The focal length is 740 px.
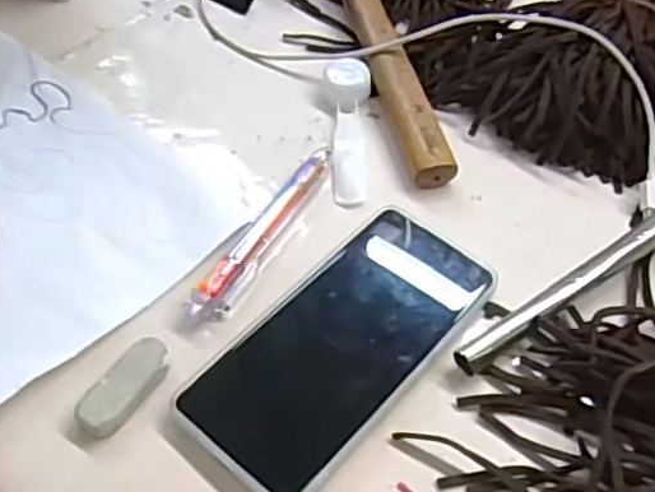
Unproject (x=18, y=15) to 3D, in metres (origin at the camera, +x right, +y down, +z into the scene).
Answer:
(-0.212, -0.158, 0.518)

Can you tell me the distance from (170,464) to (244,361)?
57 mm

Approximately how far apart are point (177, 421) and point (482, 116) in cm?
25.9

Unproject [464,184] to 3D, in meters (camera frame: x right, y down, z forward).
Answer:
(0.081, -0.036, 0.441)

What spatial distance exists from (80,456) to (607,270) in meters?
0.270

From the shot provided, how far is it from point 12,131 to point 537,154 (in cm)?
31.4

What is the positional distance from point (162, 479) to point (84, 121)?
233 mm

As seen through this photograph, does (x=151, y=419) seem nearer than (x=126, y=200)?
Yes

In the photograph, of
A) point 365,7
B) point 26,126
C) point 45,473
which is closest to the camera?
point 45,473

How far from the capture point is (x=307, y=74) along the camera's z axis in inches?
19.37

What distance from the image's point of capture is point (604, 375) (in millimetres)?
334

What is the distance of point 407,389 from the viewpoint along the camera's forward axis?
1.134 ft

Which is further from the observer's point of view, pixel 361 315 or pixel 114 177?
pixel 114 177

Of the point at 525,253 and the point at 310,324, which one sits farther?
the point at 525,253

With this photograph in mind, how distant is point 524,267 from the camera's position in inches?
15.64

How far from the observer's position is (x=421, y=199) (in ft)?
1.417

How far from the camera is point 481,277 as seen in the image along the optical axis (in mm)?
381

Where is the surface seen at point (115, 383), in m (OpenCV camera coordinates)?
(-0.096, 0.062, 0.336)

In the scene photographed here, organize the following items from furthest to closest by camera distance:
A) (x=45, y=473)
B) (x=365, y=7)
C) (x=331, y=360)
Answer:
(x=365, y=7), (x=331, y=360), (x=45, y=473)

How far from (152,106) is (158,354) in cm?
18.5

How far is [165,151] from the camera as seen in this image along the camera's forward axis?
0.441 metres

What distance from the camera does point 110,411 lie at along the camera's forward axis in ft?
1.073

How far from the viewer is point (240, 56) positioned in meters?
0.501
